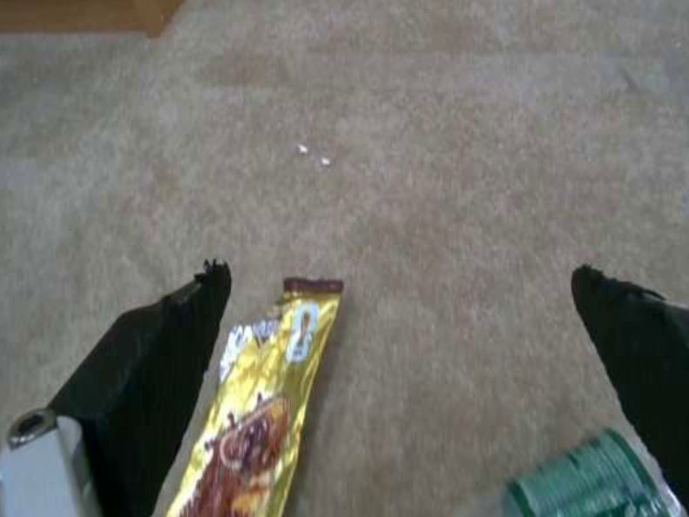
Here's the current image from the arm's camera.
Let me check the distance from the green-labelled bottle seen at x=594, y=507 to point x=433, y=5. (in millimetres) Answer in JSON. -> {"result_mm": 461}
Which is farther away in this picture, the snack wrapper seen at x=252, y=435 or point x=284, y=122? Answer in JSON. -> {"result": "point x=284, y=122"}
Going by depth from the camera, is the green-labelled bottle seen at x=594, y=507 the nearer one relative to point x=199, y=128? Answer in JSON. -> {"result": true}
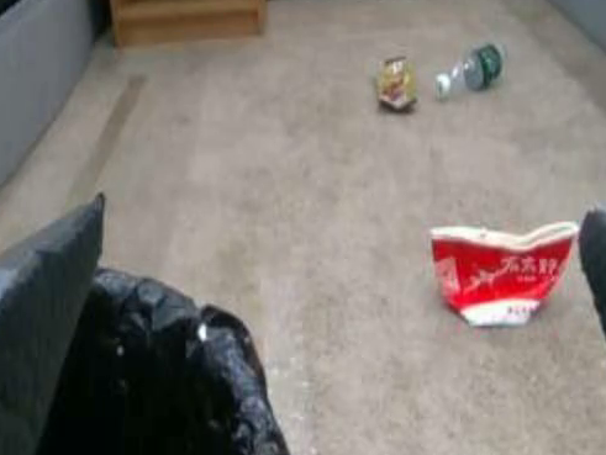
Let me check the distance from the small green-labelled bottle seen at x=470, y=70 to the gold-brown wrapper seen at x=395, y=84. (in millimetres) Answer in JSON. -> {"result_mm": 153}
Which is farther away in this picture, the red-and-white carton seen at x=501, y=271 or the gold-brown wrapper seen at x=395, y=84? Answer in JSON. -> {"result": "gold-brown wrapper"}
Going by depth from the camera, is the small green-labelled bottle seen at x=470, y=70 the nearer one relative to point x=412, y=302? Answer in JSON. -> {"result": false}
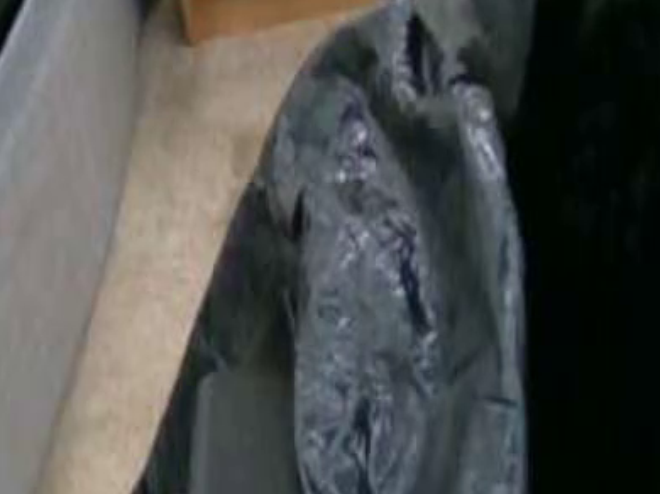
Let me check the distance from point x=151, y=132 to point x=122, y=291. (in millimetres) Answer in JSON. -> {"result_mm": 231}
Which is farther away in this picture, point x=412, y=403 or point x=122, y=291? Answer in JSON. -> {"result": "point x=122, y=291"}
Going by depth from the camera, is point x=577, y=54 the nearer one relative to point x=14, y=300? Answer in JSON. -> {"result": true}
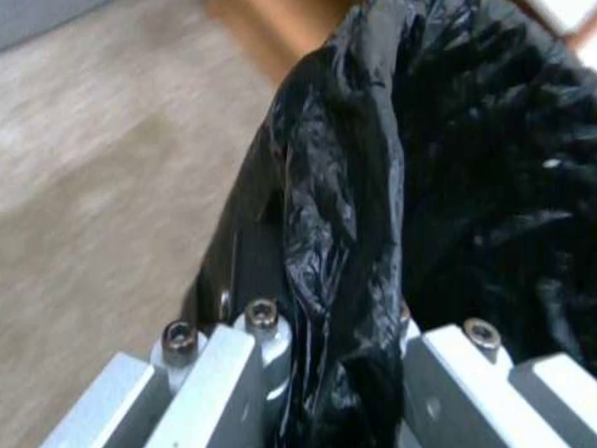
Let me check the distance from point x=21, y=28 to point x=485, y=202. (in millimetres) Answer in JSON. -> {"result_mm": 428}
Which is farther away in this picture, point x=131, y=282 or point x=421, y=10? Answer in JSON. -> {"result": "point x=131, y=282"}
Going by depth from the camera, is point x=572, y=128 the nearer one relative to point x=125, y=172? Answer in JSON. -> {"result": true}
